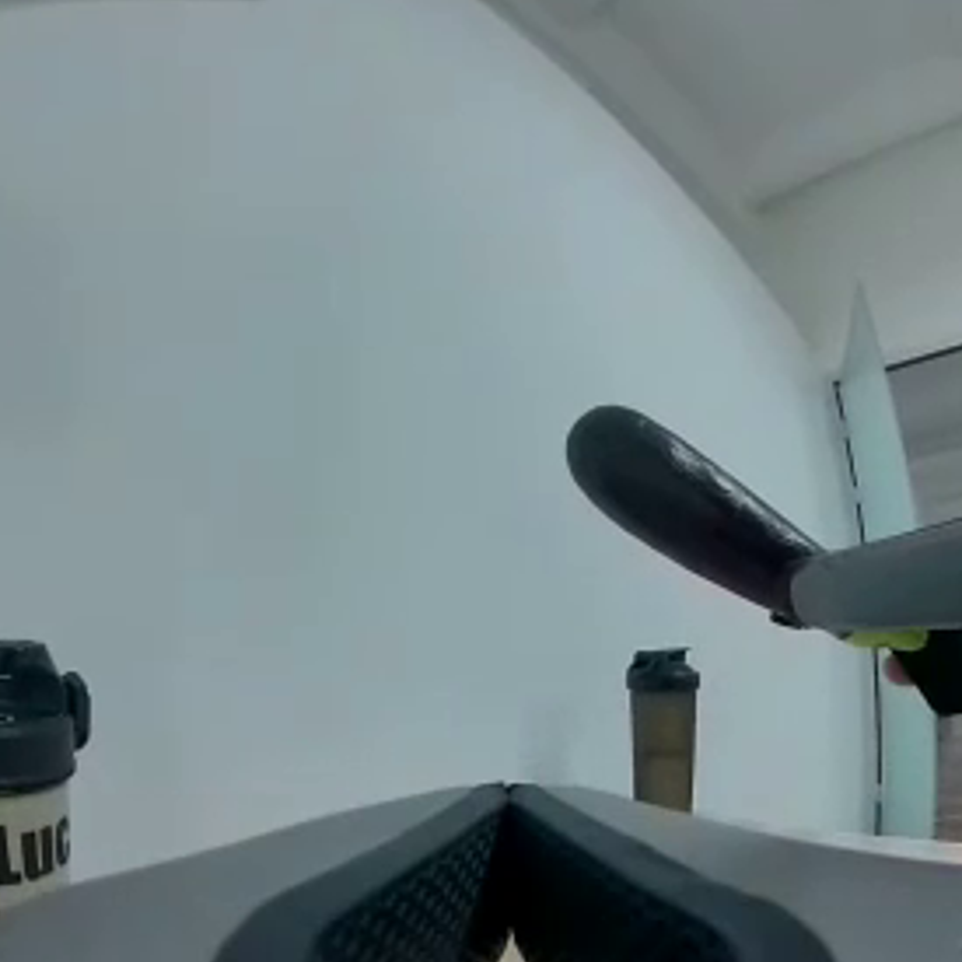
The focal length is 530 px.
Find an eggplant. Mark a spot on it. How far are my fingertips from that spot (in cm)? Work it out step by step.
Where the fingertips would meet: pixel (556, 756), depth ≈ 11.0 cm
Eggplant: pixel (687, 501), depth ≈ 18.8 cm
Ahead = object depth − fingertip depth = 18.8 − 11.0 = 7.8 cm
Right of the fingertips ≈ 5.3 cm
Down from the fingertips ≈ -5.8 cm
Total distance = √(ahead² + right² + down²) = √(7.8² + 5.3² + (-5.8)²) = 11.1 cm
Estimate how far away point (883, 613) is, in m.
0.15
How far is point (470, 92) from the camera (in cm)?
83.0
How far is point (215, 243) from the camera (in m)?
0.49
